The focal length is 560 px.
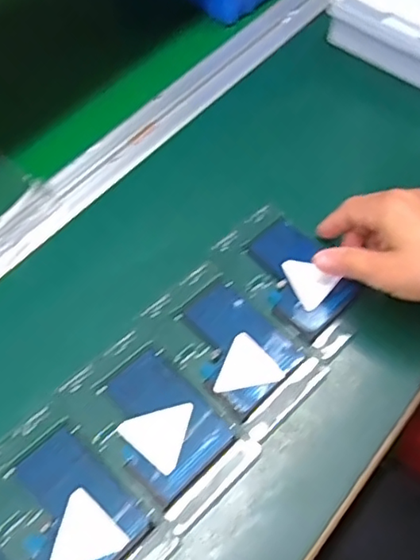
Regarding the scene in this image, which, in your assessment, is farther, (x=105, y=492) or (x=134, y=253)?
(x=134, y=253)

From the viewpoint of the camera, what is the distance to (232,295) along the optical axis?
1.400ft

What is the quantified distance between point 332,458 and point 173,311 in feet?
0.508

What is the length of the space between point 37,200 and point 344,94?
0.311 meters

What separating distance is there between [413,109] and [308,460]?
367 millimetres

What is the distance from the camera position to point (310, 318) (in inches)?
16.15

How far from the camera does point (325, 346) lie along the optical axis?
0.396 meters

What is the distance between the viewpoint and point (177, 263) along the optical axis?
1.912ft

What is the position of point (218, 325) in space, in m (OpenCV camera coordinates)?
(0.008, 0.034, 0.415)

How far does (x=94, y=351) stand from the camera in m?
0.541

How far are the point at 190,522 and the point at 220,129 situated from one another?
0.384m

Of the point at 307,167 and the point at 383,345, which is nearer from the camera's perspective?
the point at 383,345

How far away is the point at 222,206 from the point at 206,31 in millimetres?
179

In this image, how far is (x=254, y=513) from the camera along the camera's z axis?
0.348 metres

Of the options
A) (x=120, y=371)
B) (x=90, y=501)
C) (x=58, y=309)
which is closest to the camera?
(x=90, y=501)

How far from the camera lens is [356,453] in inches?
15.16

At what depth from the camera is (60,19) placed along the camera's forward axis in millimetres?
615

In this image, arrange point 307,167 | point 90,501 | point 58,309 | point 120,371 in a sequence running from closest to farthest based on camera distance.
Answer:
1. point 90,501
2. point 120,371
3. point 58,309
4. point 307,167

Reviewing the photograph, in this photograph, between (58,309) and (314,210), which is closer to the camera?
(58,309)

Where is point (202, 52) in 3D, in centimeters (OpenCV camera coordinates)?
(-0.5, -23.7, 61.4)

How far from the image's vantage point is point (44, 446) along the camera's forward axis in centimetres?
37.0

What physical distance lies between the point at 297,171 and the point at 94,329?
260mm

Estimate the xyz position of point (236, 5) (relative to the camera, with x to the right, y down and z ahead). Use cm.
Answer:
(3.0, -26.9, 57.6)
